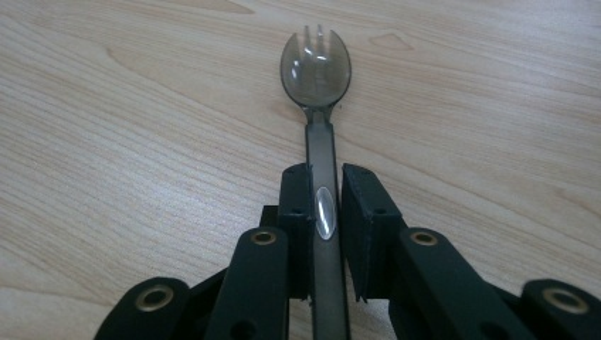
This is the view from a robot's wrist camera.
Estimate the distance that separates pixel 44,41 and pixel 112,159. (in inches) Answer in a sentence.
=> Taking depth into account, pixel 44,41 and pixel 112,159 are 3.4in apart.
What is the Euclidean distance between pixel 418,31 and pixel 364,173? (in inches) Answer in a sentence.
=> Pixel 364,173 lies at a distance from pixel 418,31 of about 4.0in.
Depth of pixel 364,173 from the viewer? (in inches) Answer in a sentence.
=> The distance from the camera to pixel 364,173 comes out to 3.6in.
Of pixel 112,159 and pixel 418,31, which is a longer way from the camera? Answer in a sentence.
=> Of pixel 112,159 and pixel 418,31, the one sitting further away is pixel 418,31.
